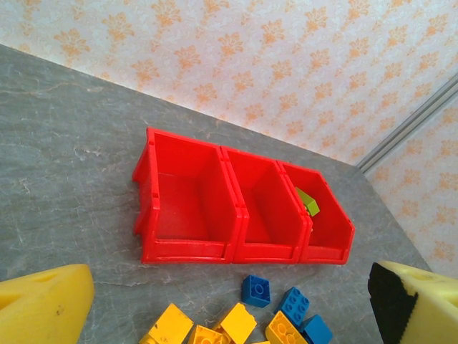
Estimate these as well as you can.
- Relative to the blue brick near (255, 287), is the gripper on the right or the left in this photo?
- left
- Is the robot's gripper left of the blue lego near (313, 330) in this frame?
- yes
- do the fingertips overshoot the blue lego near (313, 330) when the gripper goes 10 cm forward?
- no
